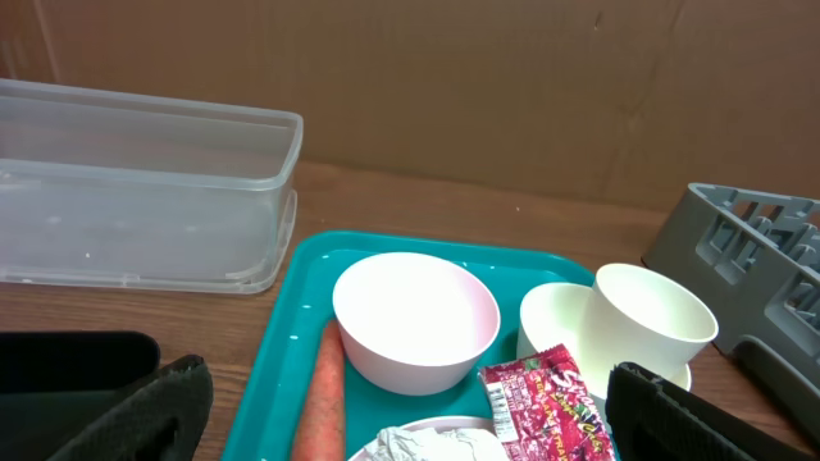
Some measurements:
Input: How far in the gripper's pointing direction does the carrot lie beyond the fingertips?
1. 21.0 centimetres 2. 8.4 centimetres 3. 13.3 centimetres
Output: 2. 8.4 centimetres
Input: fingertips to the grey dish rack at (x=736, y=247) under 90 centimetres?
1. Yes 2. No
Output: 1. Yes
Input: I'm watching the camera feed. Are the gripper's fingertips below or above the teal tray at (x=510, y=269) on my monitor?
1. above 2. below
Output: 2. below
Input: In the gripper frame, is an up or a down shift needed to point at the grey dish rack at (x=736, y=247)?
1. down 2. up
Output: 1. down
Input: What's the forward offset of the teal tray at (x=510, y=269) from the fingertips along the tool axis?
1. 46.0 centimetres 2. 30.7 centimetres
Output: 2. 30.7 centimetres
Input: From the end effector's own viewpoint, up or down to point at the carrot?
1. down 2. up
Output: 1. down
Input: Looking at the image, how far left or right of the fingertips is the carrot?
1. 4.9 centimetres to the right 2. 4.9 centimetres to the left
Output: 2. 4.9 centimetres to the left
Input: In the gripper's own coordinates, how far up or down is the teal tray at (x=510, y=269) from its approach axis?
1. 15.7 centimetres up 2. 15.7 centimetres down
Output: 2. 15.7 centimetres down
